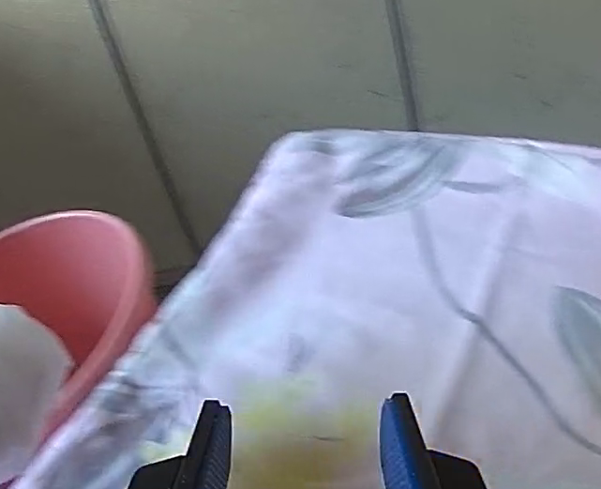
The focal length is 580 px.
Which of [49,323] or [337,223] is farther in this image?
[49,323]

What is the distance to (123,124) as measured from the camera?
33.00 inches

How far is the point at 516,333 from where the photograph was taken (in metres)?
0.236

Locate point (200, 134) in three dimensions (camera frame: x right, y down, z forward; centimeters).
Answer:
(-15.1, -16.6, 85.4)

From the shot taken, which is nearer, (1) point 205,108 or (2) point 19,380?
(2) point 19,380

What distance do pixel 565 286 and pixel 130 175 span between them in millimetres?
770

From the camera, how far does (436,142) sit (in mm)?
337

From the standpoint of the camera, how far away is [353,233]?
314mm

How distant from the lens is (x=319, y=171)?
0.353m

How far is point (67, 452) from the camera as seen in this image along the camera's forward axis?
22.9 centimetres

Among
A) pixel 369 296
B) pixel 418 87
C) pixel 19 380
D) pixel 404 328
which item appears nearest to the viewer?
pixel 19 380

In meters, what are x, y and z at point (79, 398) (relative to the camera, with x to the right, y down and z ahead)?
(-0.105, 0.072, 0.253)

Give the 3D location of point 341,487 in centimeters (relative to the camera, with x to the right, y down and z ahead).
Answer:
(1.5, 9.1, 20.2)

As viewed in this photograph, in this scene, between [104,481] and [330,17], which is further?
[330,17]

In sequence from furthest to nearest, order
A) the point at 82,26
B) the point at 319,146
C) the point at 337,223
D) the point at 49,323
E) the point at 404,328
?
1. the point at 82,26
2. the point at 49,323
3. the point at 319,146
4. the point at 337,223
5. the point at 404,328

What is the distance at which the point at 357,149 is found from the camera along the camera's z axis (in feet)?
1.170

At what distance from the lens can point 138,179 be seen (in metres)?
0.901

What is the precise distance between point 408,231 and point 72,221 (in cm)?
23.6

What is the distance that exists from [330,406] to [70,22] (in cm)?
71.7

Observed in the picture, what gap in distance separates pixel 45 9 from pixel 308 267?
0.656 meters

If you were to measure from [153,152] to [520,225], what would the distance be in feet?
2.268

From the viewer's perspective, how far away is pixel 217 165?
0.890 metres

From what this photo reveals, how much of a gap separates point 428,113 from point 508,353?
662mm
